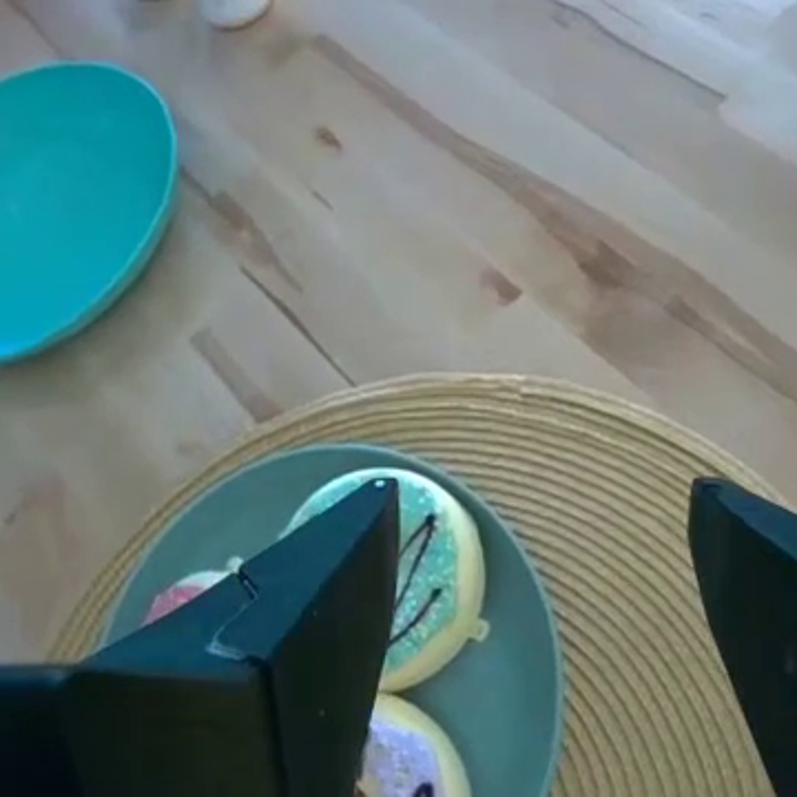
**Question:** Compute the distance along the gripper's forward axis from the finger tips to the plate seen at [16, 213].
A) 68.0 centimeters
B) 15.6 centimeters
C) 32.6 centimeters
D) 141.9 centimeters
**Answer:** C

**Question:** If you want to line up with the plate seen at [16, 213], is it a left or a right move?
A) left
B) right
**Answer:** A

